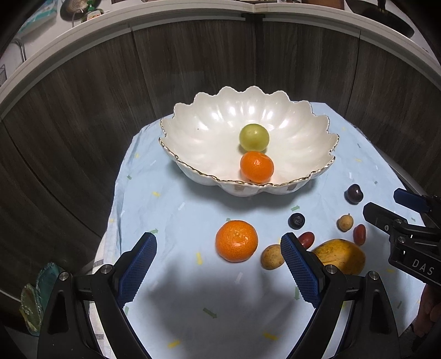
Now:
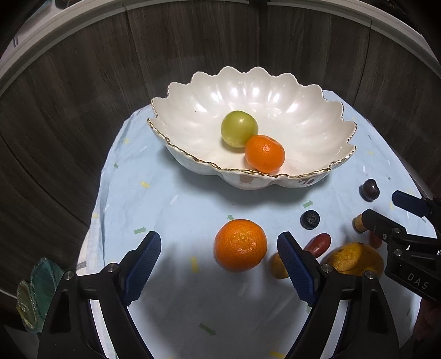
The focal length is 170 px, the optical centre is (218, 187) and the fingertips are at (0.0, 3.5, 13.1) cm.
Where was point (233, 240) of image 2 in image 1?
[229, 236]
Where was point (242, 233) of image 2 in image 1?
[237, 230]
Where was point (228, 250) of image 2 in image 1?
[225, 244]
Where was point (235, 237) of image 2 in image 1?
[231, 233]
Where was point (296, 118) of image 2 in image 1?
[287, 132]
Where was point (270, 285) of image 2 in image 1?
[261, 274]
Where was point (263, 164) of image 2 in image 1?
[254, 175]
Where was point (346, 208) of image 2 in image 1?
[331, 210]
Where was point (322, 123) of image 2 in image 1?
[309, 137]
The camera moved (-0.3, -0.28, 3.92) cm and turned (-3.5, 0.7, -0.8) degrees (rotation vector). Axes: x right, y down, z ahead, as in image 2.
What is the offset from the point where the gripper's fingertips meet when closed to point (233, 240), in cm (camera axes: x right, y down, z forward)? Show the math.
Match in image 1: (229, 236)
Lens distortion: small
Without the rotation = (229, 236) rotated by (3.5, -0.7, 0.8) degrees = (226, 225)
Disparity in y = 225 - 240 = -15 px
Pixels from centre = 225 - 187 = 38 px
Depth = (focal length * move down - pixels from centre * move ahead) / disparity = (170 * (-0.28) - 38 * 3.92) / (-15) = (-47.6 - 148.96) / (-15) = -196.56 / (-15) = 13.1 cm
Right of the camera = (x - centre x) * depth / focal length = (233 - 218) * 13.1 / 170 = 1.2 cm
Down from the camera = (y - centre y) * depth / focal length = (240 - 187) * 13.1 / 170 = 4.1 cm
From the fingertips = (right, down, depth) - fingertips = (1.2, 4.1, 13.1) - (0.0, 3.5, 13.1) = (1.2, 0.6, 0.0) cm
Would the fingertips close on that exact spot? yes
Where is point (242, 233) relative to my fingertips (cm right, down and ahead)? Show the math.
Match in image 1: (237, 230)
Lens distortion: small
Without the rotation = (237, 230) rotated by (3.5, -0.7, 0.8) degrees = (234, 219)
Disparity in y = 219 - 233 = -14 px
Pixels from centre = 219 - 187 = 32 px
Depth = (focal length * move down - pixels from centre * move ahead) / disparity = (170 * (-0.28) - 32 * 3.92) / (-14) = (-47.6 - 125.44) / (-14) = -173.04 / (-14) = 12.4 cm
Right of the camera = (x - centre x) * depth / focal length = (242 - 218) * 12.4 / 170 = 1.8 cm
Down from the camera = (y - centre y) * depth / focal length = (233 - 187) * 12.4 / 170 = 3.4 cm
From the fingertips = (right, down, depth) - fingertips = (1.8, 3.4, 12.4) - (0.0, 3.5, 13.1) = (1.8, -0.1, -0.7) cm
Would the fingertips close on that exact spot? yes
